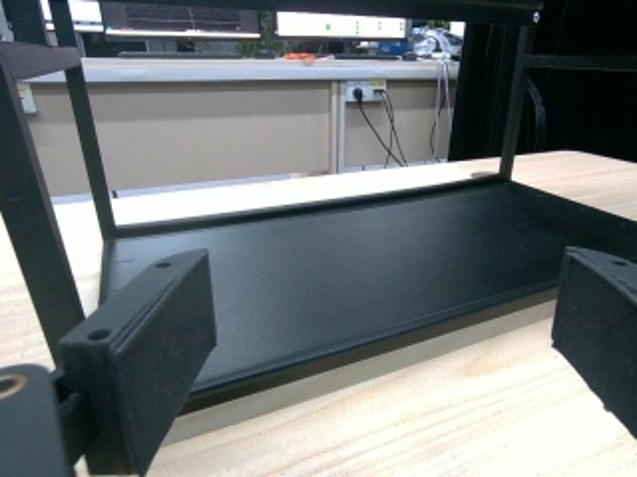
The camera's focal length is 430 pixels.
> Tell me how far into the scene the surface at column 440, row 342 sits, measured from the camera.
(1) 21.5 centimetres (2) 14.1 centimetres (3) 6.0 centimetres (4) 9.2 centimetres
1
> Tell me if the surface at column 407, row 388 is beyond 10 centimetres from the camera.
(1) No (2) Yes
2
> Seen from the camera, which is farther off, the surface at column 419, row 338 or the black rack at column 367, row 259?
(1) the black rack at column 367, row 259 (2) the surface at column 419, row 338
1
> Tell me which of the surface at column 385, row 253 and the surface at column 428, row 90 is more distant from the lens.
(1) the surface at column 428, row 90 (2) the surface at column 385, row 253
1
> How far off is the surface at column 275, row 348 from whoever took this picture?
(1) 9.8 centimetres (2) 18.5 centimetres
2
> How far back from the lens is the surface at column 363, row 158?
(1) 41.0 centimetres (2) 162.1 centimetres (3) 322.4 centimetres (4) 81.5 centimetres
2
